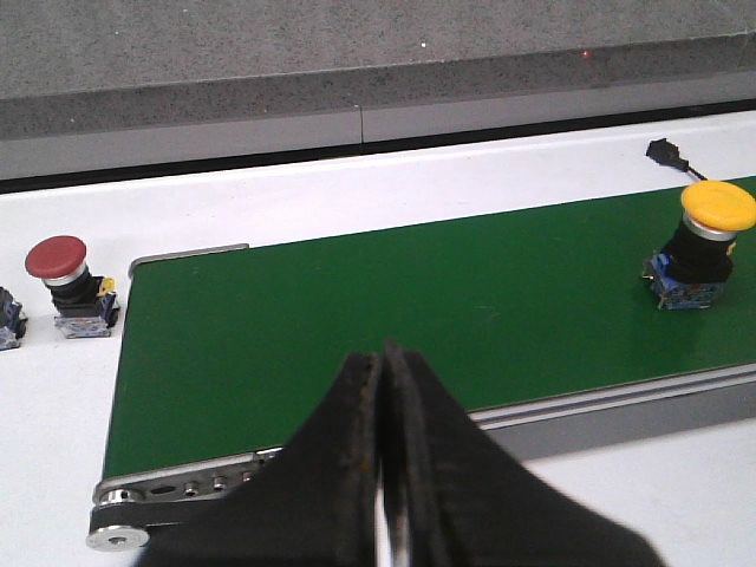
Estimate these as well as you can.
A cursor meant for the green conveyor belt at (528, 304) was placed on the yellow button at (721, 206) by mistake. Which direction, as seen in this photo, corrects it: right or left?
[A] left
[B] right
[A]
From the camera's view, which of the two is not the rightmost: the green conveyor belt at (528, 304) or the red-capped button at (56, 256)?
[A] the red-capped button
[B] the green conveyor belt
[A]
If something were placed exactly halfway between the yellow button at (721, 206) and the red-capped button at (56, 256), would it appear to the right of the yellow button at (721, 206)?
[A] yes
[B] no
[B]
